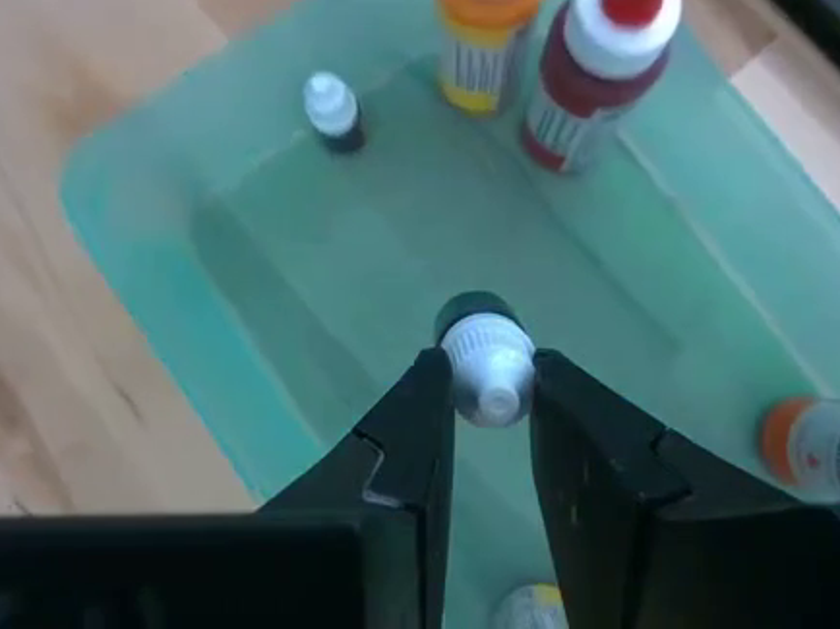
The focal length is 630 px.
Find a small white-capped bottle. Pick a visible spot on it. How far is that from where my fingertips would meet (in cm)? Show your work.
Where the fingertips would meet: at (506, 388), depth ≈ 10.9 cm
Small white-capped bottle: at (486, 362), depth ≈ 10.1 cm
Ahead = object depth - fingertip depth = 10.1 - 10.9 = -0.8 cm
Right of the fingertips ≈ -0.4 cm
Down from the fingertips ≈ -0.5 cm
Distance = √(ahead² + right² + down²) = √((-0.8)² + (-0.4)² + (-0.5)²) = 1.0 cm
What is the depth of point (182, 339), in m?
0.24
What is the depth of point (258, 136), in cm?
25.4
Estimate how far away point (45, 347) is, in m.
0.24
